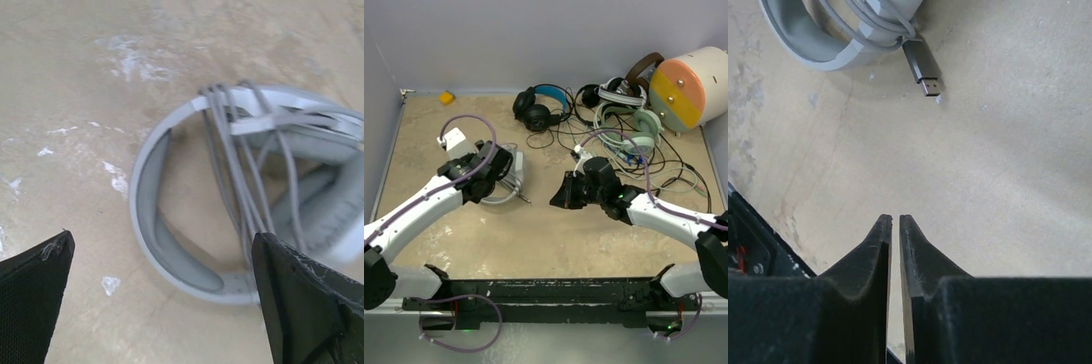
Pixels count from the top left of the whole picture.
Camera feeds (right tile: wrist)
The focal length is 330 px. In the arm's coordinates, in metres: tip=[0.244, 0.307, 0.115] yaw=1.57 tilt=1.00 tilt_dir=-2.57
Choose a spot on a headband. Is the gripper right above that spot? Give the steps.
Headband: pixel (808, 46)
Where the gripper would land: (994, 196)
Error right in the picture ≈ -0.148 m
Error up in the picture ≈ 0.121 m
Picture right, in the arm's axes = (cos(yaw), sin(yaw)) = (cos(1.57), sin(1.57)) = (0.001, 1.000)
Picture up, in the arm's axes = (-sin(yaw), cos(yaw)) = (-1.000, 0.001)
Move = error right × picture right + error up × picture up = -0.148 × (0.001, 1.000) + 0.121 × (-1.000, 0.001) = (-0.121, -0.148) m
Target = tip + move = (0.244, 0.307) + (-0.121, -0.148) = (0.123, 0.159) m
Length of the move = √((-0.121)² + (-0.148)²) = 0.191 m
Lined up (within 0.02 m)? 0.191 ≥ 0.02, so no
